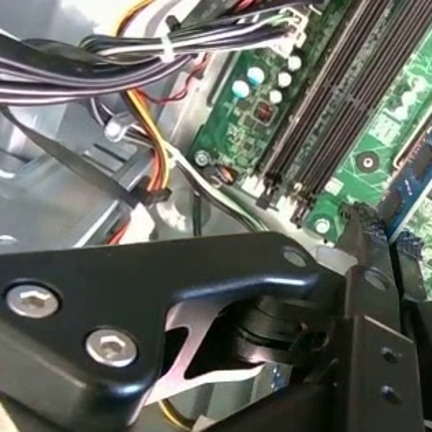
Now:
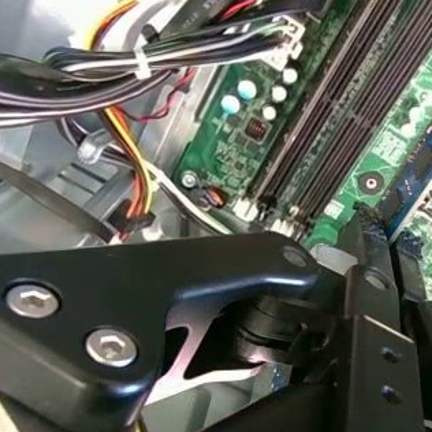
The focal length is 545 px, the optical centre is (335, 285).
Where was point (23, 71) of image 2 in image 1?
[64, 55]
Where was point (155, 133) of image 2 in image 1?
[171, 115]
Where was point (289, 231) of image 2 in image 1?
[292, 207]
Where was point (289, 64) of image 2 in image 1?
[293, 52]
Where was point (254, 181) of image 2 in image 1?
[262, 159]
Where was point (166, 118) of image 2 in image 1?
[183, 100]
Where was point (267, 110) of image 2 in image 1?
[273, 94]
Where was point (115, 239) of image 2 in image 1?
[140, 206]
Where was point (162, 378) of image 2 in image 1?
on the gripper
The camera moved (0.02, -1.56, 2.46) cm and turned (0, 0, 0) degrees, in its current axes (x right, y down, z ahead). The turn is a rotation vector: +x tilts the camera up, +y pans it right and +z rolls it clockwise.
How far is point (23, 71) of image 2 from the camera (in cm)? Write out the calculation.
Match in image 1: (64, 55)
Lens distortion: small
Without the rotation = (64, 55) rotated by (0, 0, 0) degrees = (64, 55)
Disparity in x = 64 - 23 = 41 px
Pixels from centre = 64 - 335 = -271 px
Depth = (focal length * move right - pixels from centre * move ahead) / disparity = (545 * 0.02 - (-271) * 2.46) / 41 = (10.9 - (-666.66)) / 41 = 677.56 / 41 = 16.5 cm
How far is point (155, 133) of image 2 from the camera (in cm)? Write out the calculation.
Match in image 1: (171, 115)
Lens distortion: small
Without the rotation = (171, 115) rotated by (0, 0, 0) degrees = (171, 115)
Disparity in y = 115 - 133 = -18 px
Pixels from centre = 115 - 285 = -170 px
Depth = (focal length * move down - pixels from centre * move ahead) / disparity = (545 * (-1.56) - (-170) * 2.46) / (-18) = (-850.2 - (-418.2)) / (-18) = -432 / (-18) = 24.0 cm
